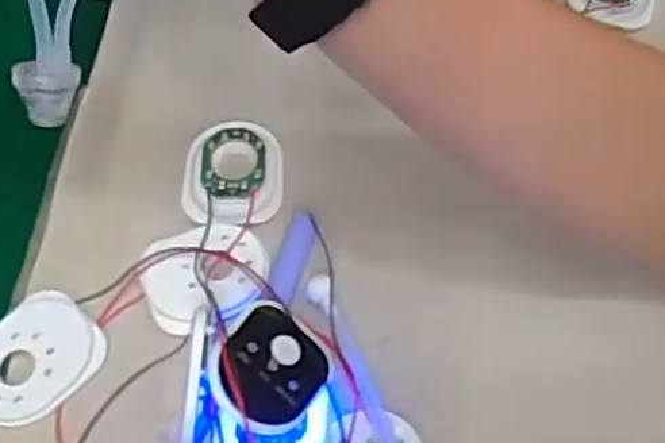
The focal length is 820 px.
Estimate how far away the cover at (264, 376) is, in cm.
34.7
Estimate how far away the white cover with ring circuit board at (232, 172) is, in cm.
41.1
